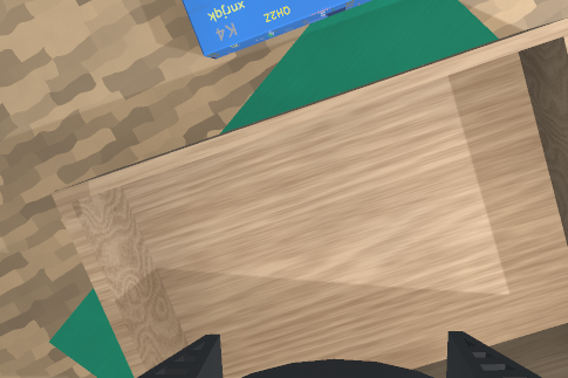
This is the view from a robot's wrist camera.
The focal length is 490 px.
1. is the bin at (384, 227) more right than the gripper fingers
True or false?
true
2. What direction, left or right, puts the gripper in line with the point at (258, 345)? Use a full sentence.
Compared with the jaws, the point at (258, 345) is off to the left.
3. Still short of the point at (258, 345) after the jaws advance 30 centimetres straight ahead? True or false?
false
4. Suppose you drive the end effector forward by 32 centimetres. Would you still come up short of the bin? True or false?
false
